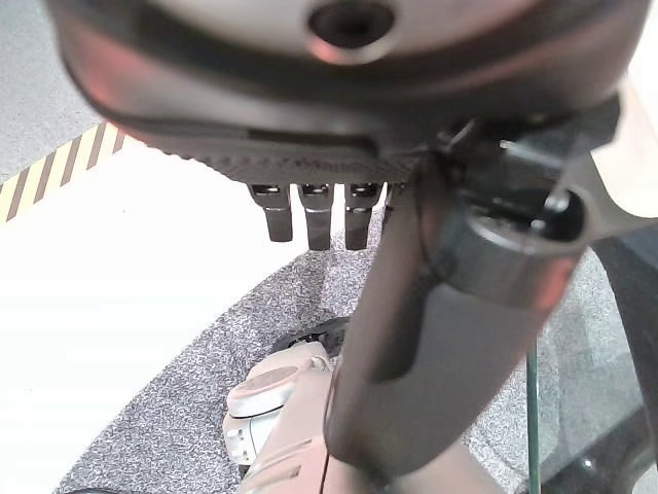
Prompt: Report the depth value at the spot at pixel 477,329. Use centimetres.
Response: 4.4

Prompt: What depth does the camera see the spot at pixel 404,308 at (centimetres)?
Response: 4.7

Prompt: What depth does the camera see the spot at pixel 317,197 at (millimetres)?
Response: 146

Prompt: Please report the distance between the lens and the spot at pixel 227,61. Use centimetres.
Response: 4.3

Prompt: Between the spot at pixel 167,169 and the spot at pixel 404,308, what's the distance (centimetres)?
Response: 70.9

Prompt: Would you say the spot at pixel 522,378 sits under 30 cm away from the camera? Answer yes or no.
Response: No.

